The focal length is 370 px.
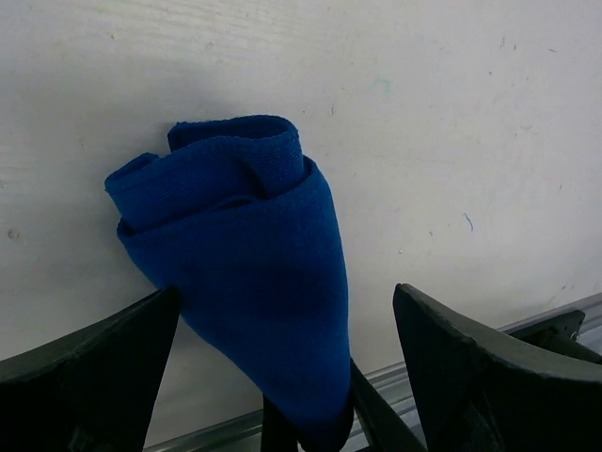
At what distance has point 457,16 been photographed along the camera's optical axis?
0.730ft

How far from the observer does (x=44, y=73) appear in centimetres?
13.6

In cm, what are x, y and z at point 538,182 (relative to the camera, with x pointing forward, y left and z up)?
(33.9, -21.6, 4.4)

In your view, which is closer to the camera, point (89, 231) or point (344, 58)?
point (89, 231)

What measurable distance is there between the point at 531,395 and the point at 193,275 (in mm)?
112

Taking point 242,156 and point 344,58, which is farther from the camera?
point 344,58

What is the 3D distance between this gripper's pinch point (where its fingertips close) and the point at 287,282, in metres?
0.01

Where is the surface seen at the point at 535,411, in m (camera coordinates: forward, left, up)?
(0.060, -0.038, -0.030)

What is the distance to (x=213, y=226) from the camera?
125mm

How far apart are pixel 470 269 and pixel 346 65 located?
22.7 cm

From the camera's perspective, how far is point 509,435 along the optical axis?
6.8 cm

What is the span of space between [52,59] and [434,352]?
0.17 meters

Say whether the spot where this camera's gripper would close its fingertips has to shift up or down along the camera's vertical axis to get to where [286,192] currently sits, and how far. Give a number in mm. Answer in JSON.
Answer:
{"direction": "up", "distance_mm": 36}

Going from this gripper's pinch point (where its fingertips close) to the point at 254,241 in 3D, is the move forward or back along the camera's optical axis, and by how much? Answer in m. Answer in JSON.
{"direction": "back", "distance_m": 0.021}

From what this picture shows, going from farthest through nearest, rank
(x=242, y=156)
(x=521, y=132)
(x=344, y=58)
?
(x=521, y=132) > (x=344, y=58) > (x=242, y=156)

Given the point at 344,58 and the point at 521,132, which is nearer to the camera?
the point at 344,58

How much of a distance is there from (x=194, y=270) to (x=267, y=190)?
43 millimetres

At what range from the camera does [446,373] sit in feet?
0.32

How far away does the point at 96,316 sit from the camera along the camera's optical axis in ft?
0.59

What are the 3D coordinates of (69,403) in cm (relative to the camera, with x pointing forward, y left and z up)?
(7.7, 5.0, -3.7)

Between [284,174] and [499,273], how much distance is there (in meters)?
0.32

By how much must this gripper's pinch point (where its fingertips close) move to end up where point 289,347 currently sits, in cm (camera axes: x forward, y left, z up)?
(0.4, -0.1, -2.4)

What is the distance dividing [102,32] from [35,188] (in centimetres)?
6.8

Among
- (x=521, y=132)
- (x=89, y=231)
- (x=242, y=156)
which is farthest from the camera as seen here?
(x=521, y=132)

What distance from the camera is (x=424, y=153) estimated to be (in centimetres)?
25.1

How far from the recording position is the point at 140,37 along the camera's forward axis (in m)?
0.15

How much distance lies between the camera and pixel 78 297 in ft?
0.56
